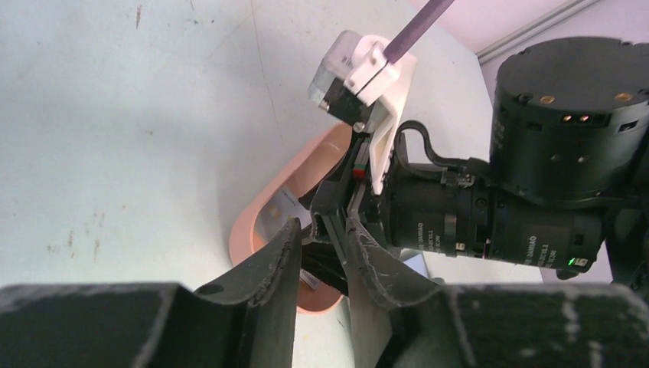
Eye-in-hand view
Measure how far the point at [34, 179] and the point at [539, 121] are from each other. Use inches. Answer in a sentence.
I get 10.4 inches.
Measure how far the point at [126, 184] and the point at [632, 327] are from each other. Use inches. Answer in a sentence.
I get 10.0 inches.
Measure how far the point at [622, 159] and the point at [355, 251] are from each other. Use inches. Answer in a sentence.
I get 4.6 inches.
